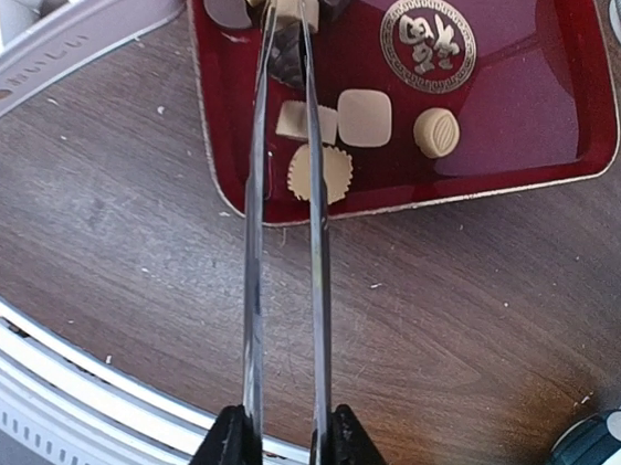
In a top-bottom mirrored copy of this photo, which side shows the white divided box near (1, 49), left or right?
Left
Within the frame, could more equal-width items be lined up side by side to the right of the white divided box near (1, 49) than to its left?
Yes
